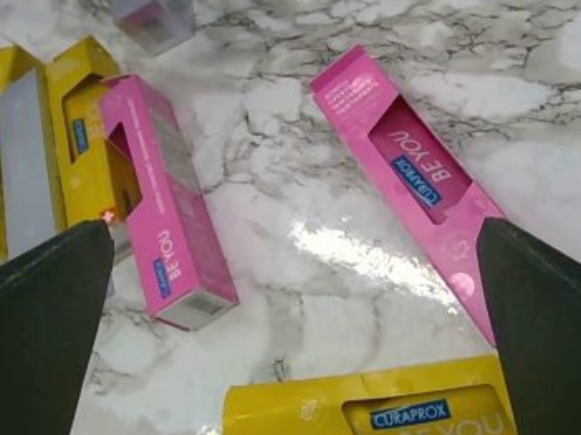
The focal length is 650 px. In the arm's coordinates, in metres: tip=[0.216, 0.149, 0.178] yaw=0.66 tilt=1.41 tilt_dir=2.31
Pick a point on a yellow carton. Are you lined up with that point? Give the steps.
Yellow carton: at (436, 411)
Where the gripper would land if lowered vertically: (451, 349)
Error right in the image ~ -0.010 m
Error up in the image ~ -0.021 m
Image right, in the arm's axes = (cos(yaw), sin(yaw)) = (cos(0.66), sin(0.66)) = (0.790, 0.613)
Image up, in the arm's axes = (-sin(yaw), cos(yaw)) = (-0.613, 0.790)
Move = error right * image right + error up * image up = -0.010 * (0.790, 0.613) + (-0.021) * (-0.613, 0.790) = (0.005, -0.023) m
New position = tip + move = (0.216, 0.149) + (0.005, -0.023) = (0.221, 0.126) m
Distance to move = sqrt(0.005**2 + (-0.023)**2) = 0.024 m
Lined up (within 0.02 m)? 0.024 >= 0.02, so no
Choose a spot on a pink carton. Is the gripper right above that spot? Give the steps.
Pink carton: at (442, 207)
Where the gripper would land if lowered vertically: (451, 349)
Error right in the image ~ 0.002 m
Error up in the image ~ 0.061 m
Image right, in the arm's axes = (cos(yaw), sin(yaw)) = (cos(0.66), sin(0.66)) = (0.790, 0.613)
Image up, in the arm's axes = (-sin(yaw), cos(yaw)) = (-0.613, 0.790)
Move = error right * image right + error up * image up = 0.002 * (0.790, 0.613) + 0.061 * (-0.613, 0.790) = (-0.036, 0.049) m
New position = tip + move = (0.216, 0.149) + (-0.036, 0.049) = (0.180, 0.198) m
Distance to move = sqrt((-0.036)**2 + 0.049**2) = 0.061 m
Lined up (within 0.02 m)? 0.061 >= 0.02, so no
